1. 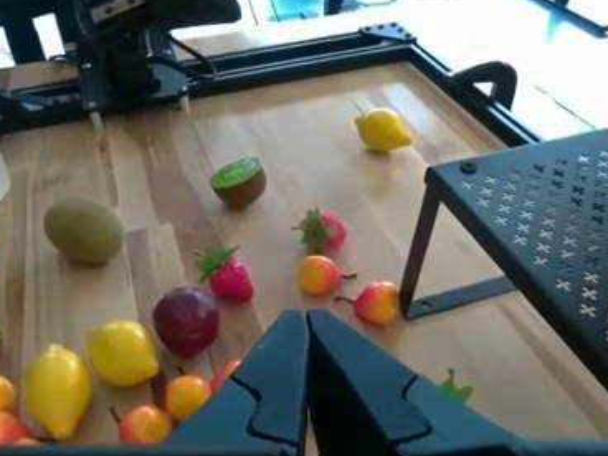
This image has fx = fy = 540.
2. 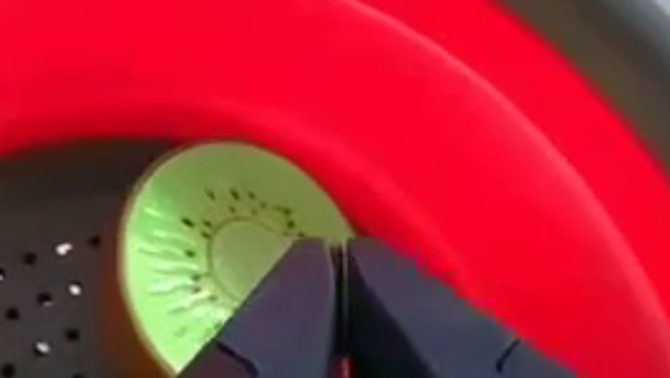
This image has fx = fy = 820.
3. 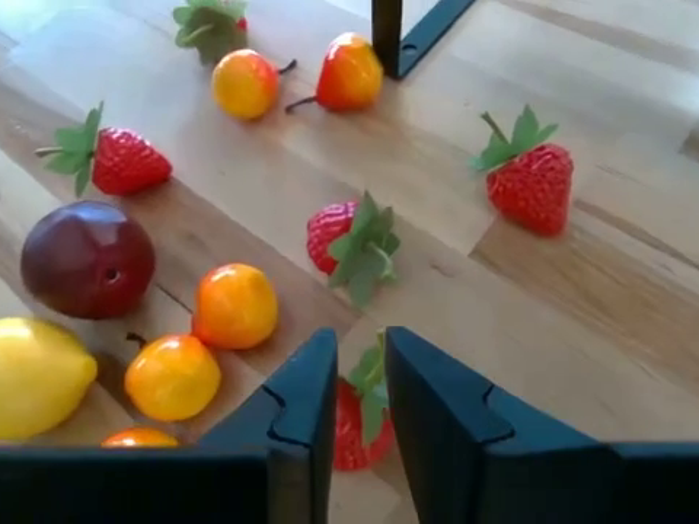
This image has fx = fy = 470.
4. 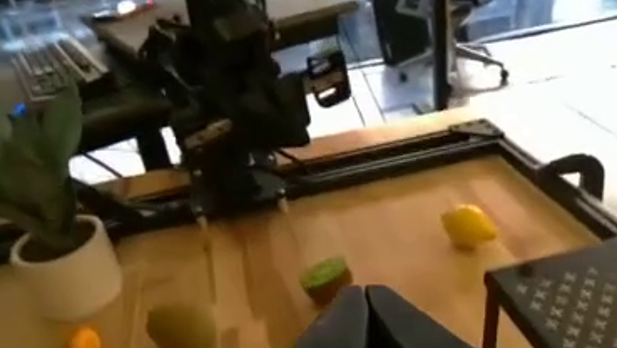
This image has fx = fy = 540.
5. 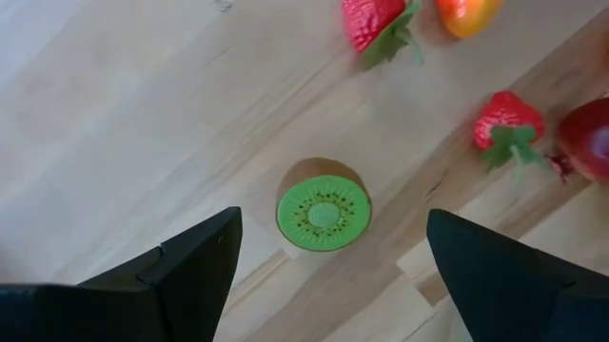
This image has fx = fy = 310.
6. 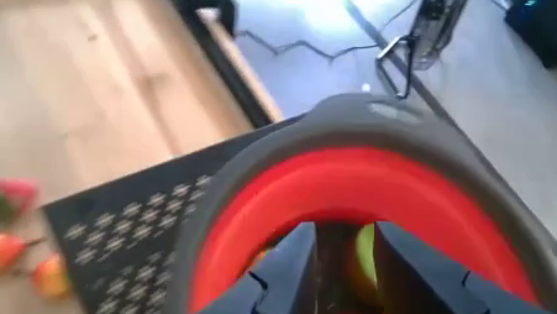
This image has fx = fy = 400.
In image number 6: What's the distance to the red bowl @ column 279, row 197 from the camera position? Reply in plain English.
The depth is 8.7 inches.
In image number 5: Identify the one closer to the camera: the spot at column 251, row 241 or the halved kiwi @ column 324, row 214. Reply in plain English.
The halved kiwi @ column 324, row 214 is closer.
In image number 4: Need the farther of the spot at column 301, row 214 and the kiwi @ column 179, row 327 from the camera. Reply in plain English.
The farther one is the spot at column 301, row 214.
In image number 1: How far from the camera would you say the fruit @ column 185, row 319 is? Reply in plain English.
Maybe 14.2 inches.
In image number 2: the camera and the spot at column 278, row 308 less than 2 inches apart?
no
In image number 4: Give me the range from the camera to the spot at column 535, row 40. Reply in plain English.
That's 153.5 inches.
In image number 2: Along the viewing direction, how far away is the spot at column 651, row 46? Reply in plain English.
It's about 4.9 inches away.
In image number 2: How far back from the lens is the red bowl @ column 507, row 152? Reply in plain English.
Depth: 5.6 inches.
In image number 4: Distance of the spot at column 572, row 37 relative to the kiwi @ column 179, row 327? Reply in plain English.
159.6 inches or so.
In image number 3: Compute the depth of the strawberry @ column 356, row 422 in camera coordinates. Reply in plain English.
Roughly 5.7 inches.
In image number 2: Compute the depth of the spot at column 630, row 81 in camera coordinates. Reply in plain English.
Roughly 5.1 inches from the viewpoint.
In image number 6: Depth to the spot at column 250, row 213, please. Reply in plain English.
It's about 8.3 inches away.
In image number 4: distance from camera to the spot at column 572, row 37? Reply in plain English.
Looks like 151.3 inches.
